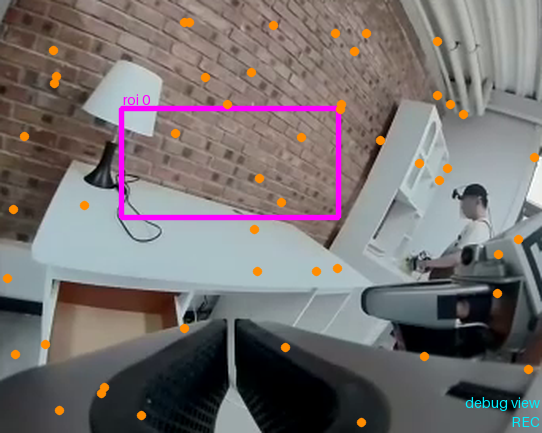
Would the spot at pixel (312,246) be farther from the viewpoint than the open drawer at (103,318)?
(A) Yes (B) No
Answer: A
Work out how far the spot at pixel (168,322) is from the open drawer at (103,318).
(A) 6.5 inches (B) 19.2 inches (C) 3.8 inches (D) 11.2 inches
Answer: A
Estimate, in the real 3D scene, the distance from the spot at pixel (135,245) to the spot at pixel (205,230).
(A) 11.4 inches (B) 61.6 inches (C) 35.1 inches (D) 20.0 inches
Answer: A
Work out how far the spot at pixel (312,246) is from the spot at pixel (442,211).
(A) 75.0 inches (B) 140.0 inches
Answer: A
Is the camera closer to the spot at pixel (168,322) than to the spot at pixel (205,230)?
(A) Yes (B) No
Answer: A
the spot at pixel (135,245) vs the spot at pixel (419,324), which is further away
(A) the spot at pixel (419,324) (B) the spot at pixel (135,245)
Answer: B
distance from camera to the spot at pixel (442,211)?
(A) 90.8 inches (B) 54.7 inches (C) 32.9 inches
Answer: A
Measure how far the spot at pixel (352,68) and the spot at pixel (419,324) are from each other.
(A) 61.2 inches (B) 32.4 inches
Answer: A
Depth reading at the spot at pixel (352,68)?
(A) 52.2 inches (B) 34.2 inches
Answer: A
